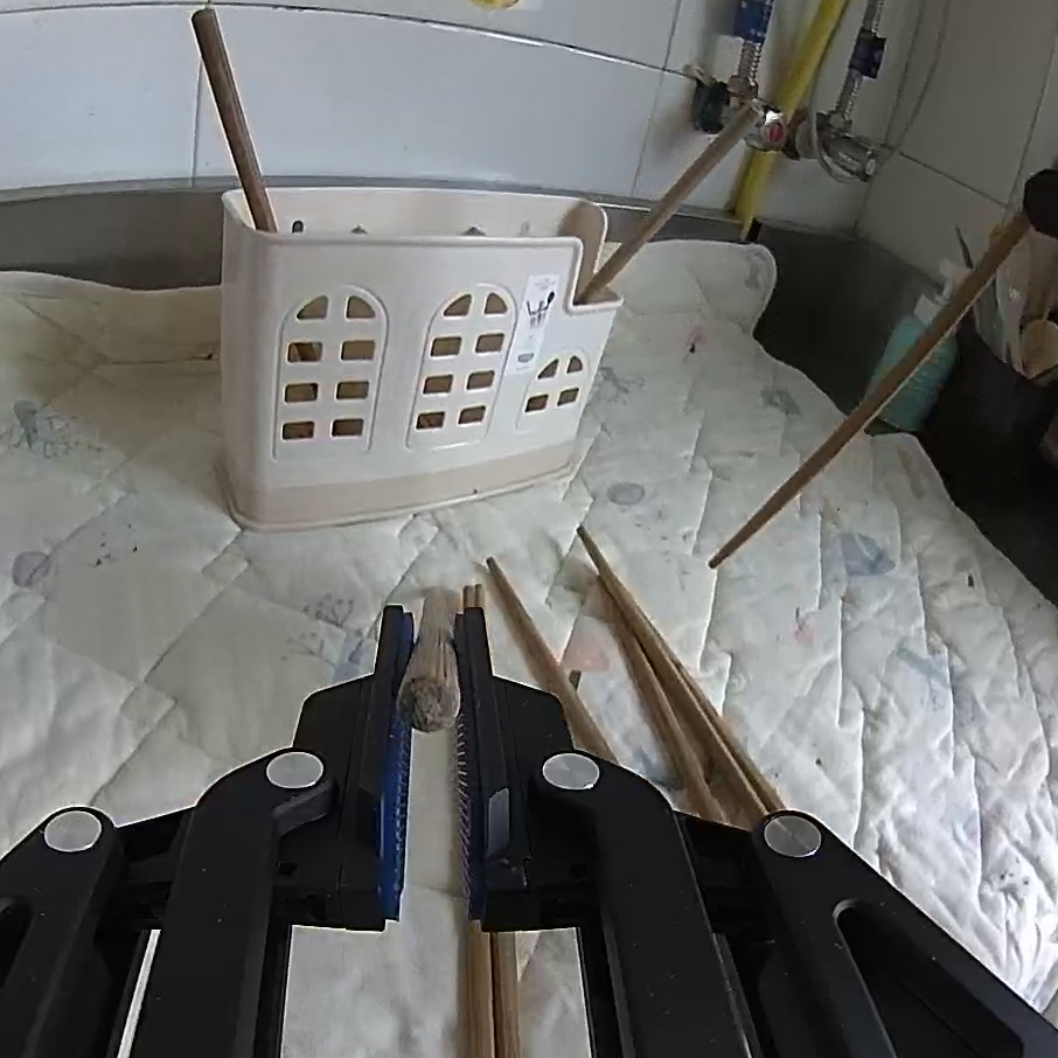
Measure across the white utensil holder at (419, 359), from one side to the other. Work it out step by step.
True size ≈ 15.6 cm
Edge pixels: (417, 508), (420, 189)
Size in the image = √((420 − 417)² + (508 − 189)²) = 319 px
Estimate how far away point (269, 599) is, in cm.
29.4
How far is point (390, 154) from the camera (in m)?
0.44
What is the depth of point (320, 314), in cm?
27.7
